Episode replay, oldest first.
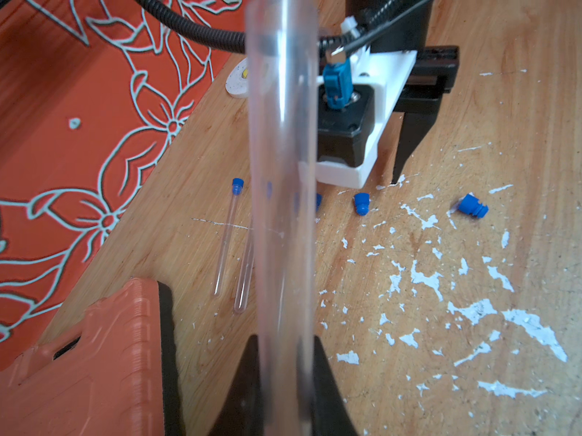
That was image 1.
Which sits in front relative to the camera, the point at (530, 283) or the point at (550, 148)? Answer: The point at (530, 283).
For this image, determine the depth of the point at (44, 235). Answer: About 42.0 centimeters.
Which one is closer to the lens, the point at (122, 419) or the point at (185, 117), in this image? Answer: The point at (122, 419).
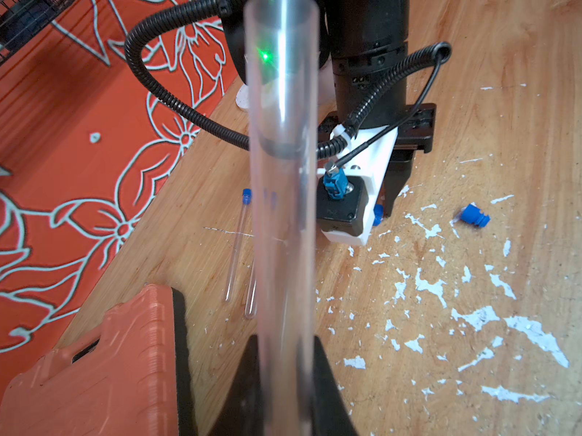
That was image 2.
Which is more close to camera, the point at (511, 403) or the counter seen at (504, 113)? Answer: The point at (511, 403).
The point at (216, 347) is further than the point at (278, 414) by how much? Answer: About 23.0 centimeters.
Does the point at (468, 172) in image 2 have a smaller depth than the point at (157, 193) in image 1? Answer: Yes.
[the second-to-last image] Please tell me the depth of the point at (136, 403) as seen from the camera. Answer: About 22.4 centimeters.
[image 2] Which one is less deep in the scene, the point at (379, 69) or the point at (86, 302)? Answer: The point at (379, 69).
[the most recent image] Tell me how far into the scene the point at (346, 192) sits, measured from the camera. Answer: About 16.9 centimeters.
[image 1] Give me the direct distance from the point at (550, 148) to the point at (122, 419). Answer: About 44.7 centimeters.
